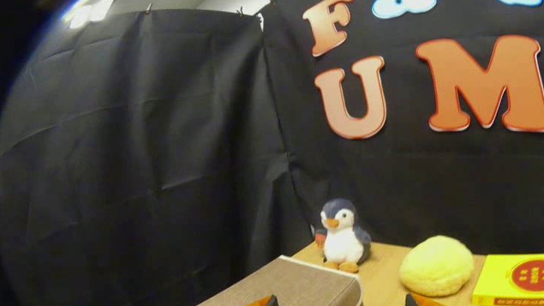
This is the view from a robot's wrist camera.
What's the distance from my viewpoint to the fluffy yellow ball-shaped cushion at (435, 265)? 36.5 cm
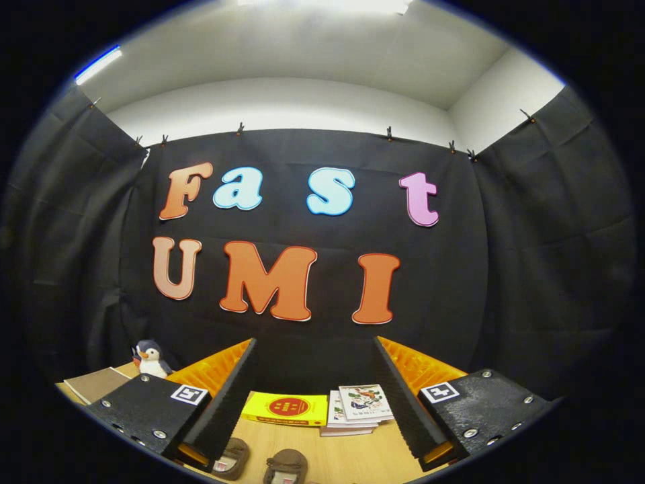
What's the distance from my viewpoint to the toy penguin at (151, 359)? 49.7 cm
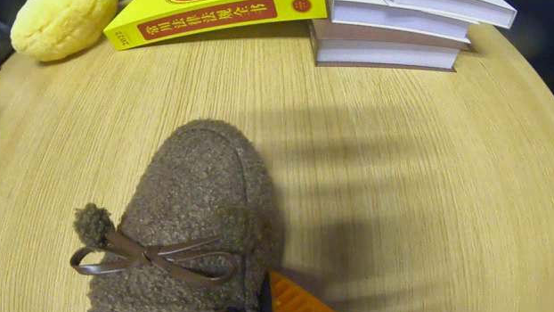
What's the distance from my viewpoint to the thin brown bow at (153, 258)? 10.8 cm
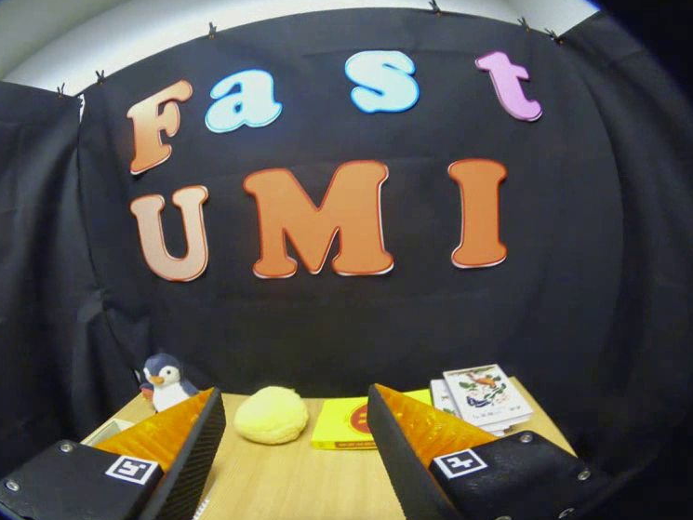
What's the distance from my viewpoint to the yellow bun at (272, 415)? 55.0 cm
